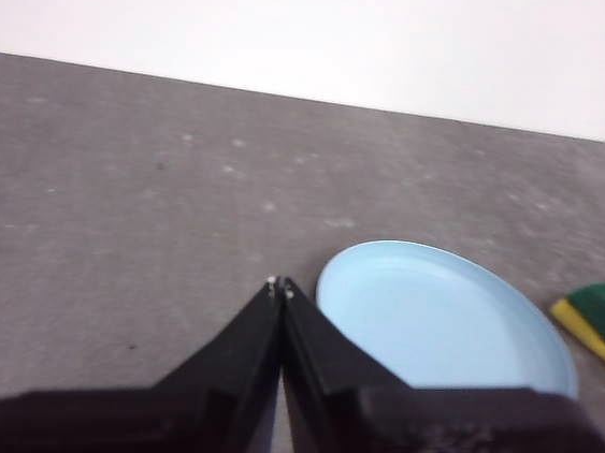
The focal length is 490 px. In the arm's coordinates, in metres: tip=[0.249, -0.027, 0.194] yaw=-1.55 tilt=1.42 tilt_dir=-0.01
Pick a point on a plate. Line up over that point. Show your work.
Plate: at (443, 318)
Going straight down, the gripper lands: below the picture
Gap right in the picture ≈ 0.178 m
Gap up in the picture ≈ 0.208 m
Picture right, in the arm's axes = (cos(yaw), sin(yaw)) = (cos(-1.55), sin(-1.55)) = (0.021, -1.000)
Picture up, in the arm's axes = (-sin(yaw), cos(yaw)) = (1.000, 0.021)
Move = gap right × picture right + gap up × picture up = 0.178 × (0.021, -1.000) + 0.208 × (1.000, 0.021) = (0.212, -0.174) m
Goal = tip + move = (0.249, -0.027) + (0.212, -0.174) = (0.461, -0.201) m
Length of the move = √(0.212² + (-0.174)²) = 0.274 m
Lined up before the move (within 0.02 m)? 0.274 ≥ 0.02, so no
